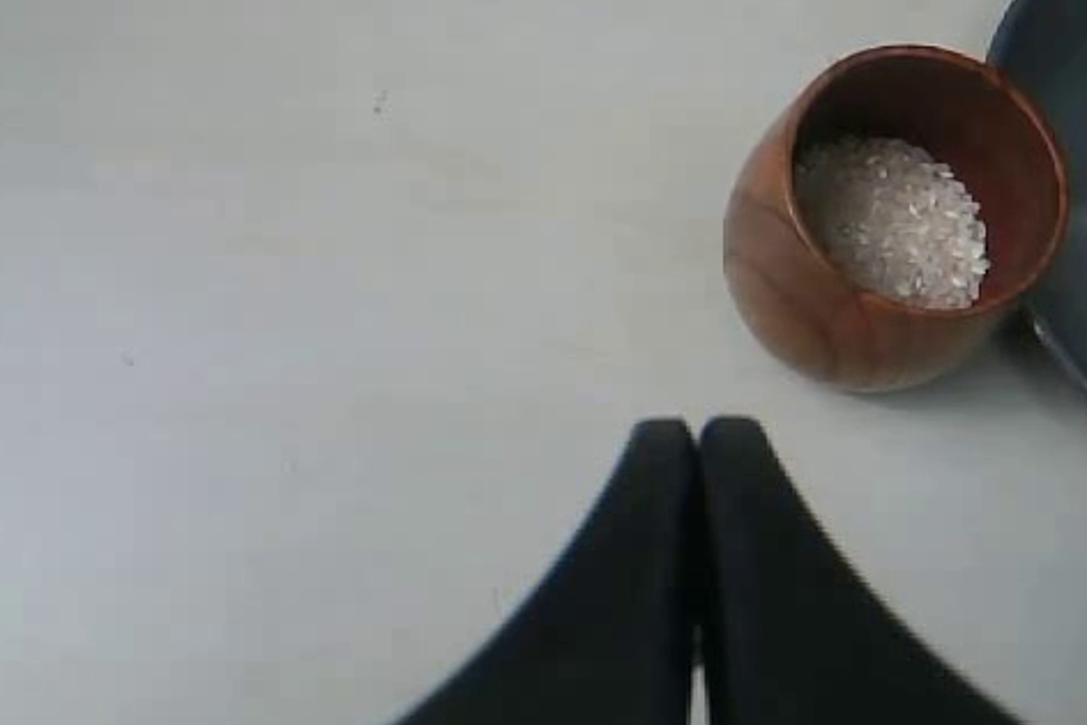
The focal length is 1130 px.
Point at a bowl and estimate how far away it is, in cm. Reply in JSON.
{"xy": [940, 100], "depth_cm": 28.0}
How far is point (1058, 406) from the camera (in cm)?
31.8
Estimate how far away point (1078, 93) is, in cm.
35.3
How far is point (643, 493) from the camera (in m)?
0.097
